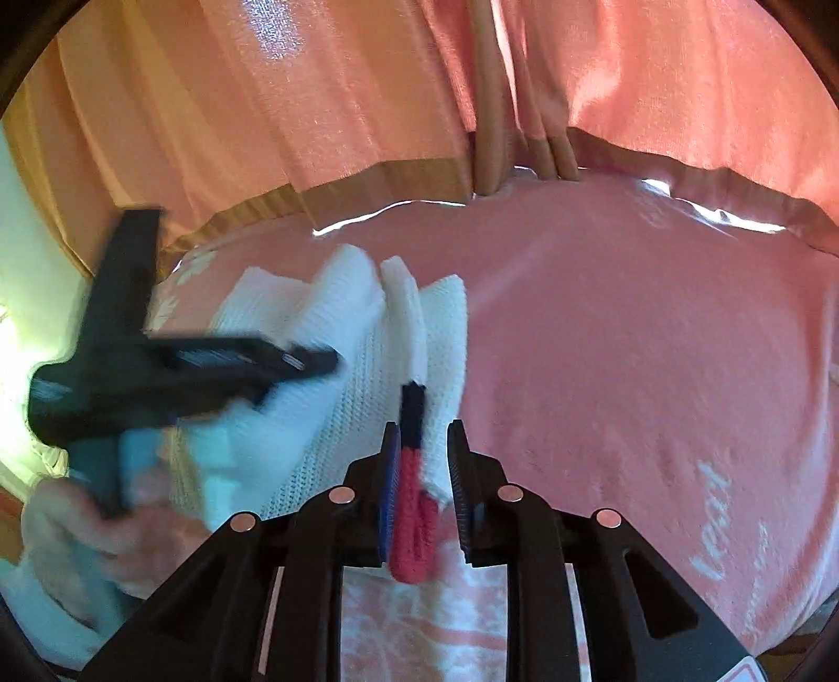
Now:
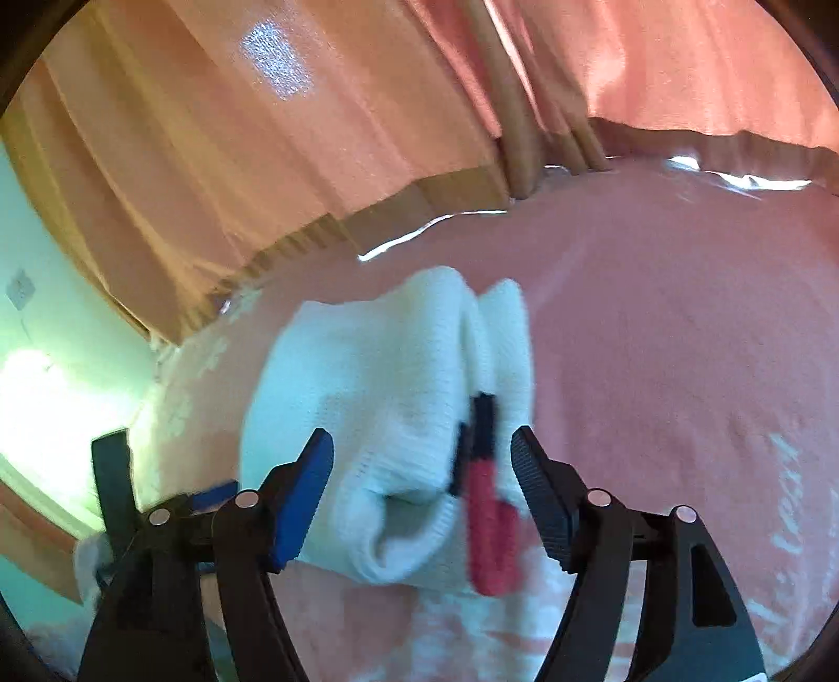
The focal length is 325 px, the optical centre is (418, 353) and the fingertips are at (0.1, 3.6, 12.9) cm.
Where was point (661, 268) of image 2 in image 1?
[615, 286]
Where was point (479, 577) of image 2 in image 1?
[398, 565]
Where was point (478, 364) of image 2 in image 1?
[413, 354]
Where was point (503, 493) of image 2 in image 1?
[424, 485]
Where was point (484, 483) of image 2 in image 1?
[409, 473]
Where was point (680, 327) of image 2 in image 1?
[624, 347]
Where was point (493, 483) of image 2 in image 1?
[416, 474]
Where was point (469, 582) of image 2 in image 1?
[388, 568]
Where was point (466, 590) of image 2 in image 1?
[386, 576]
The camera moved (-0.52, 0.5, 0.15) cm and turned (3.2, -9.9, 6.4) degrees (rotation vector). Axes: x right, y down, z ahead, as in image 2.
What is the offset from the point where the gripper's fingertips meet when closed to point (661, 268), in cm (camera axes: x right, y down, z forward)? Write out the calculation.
In image 1: (615, 286)
Lens distortion: too large to triangulate
Depth by eye ≈ 22.9 cm
Right of the camera ≈ 22.3 cm
Down from the camera ≈ -7.8 cm
From the fingertips = (right, down, depth) - fingertips = (22.3, -7.8, 22.9) - (0.1, 3.6, 12.9) = (22.2, -11.4, 10.0) cm
Between the fingers? no
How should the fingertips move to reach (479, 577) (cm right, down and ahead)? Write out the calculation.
In image 1: (398, 565)
Lens distortion: too large to triangulate
Depth by eye ≈ 13.5 cm
Right of the camera ≈ 3.1 cm
Down from the camera ≈ 11.5 cm
From the fingertips = (right, down, depth) - fingertips = (3.1, 11.5, 13.5) - (0.1, 3.6, 12.9) = (3.0, 7.9, 0.6) cm
Between the fingers? no
